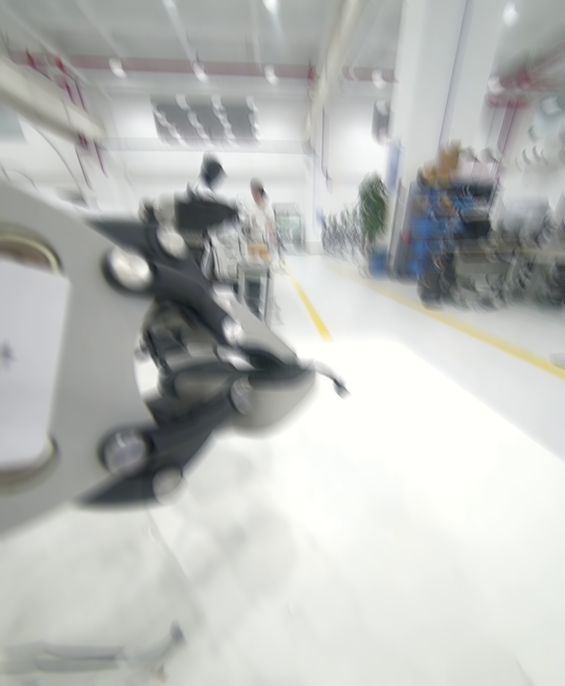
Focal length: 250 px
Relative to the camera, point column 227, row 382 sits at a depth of 9 cm.
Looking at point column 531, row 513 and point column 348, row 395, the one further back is point column 348, row 395.
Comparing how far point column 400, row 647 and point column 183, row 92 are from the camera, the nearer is point column 400, row 647.
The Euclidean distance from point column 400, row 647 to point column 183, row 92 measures 813 cm.
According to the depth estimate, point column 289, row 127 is 605 cm from the camera.
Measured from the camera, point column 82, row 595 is 15 cm away.
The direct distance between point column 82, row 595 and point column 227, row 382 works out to 20 cm.
